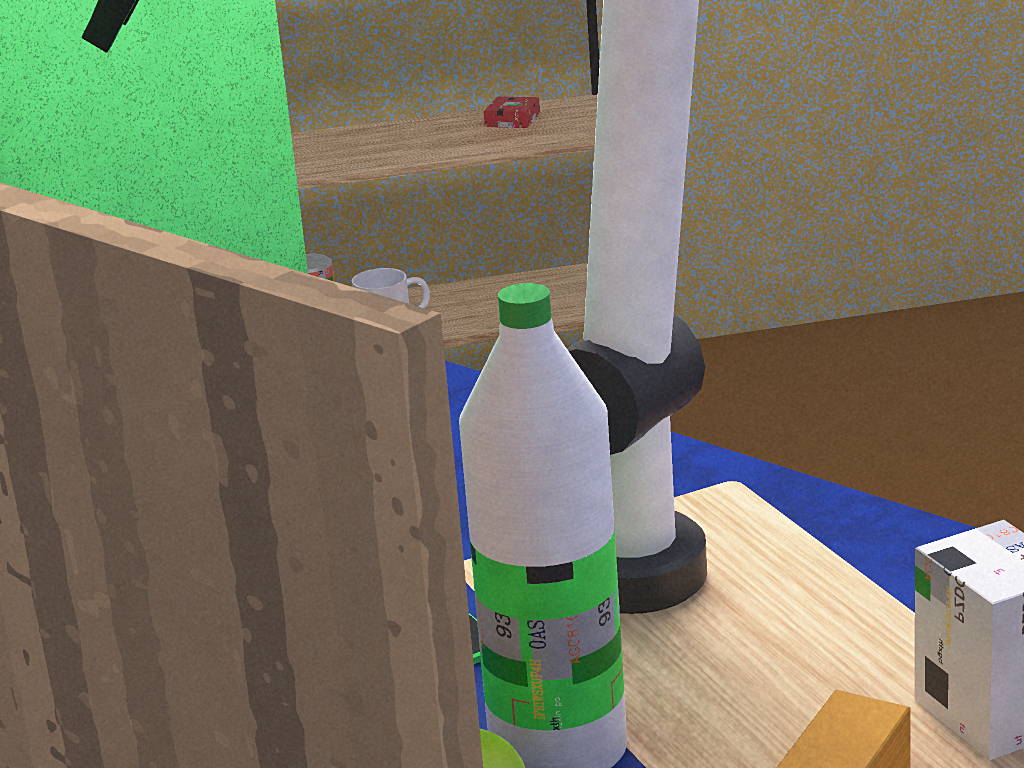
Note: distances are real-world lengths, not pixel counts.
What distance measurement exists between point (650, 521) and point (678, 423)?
2159mm

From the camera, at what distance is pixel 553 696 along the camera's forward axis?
1.330m

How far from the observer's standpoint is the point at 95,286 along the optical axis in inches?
32.78

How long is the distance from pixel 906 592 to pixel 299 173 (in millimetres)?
1832

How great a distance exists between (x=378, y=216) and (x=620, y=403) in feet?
7.698

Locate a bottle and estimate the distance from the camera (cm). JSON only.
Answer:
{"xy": [543, 545], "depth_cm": 128.6}

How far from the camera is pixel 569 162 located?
3.797m

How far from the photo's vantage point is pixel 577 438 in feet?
4.153

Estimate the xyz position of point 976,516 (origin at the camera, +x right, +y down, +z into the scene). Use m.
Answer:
(0.701, 0.200, 3.317)

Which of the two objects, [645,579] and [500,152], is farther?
[500,152]

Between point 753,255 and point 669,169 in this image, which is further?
point 753,255

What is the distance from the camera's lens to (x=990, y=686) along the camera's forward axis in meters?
1.323

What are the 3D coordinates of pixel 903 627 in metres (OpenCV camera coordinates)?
(0.266, 0.165, 1.492)

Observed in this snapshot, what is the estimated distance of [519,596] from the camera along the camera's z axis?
130.3 centimetres

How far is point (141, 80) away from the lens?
1.855 metres

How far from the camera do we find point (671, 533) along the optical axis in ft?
5.073

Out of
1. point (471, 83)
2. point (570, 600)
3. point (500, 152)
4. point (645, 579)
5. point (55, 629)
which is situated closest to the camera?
point (55, 629)

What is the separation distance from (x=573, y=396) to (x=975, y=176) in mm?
2828
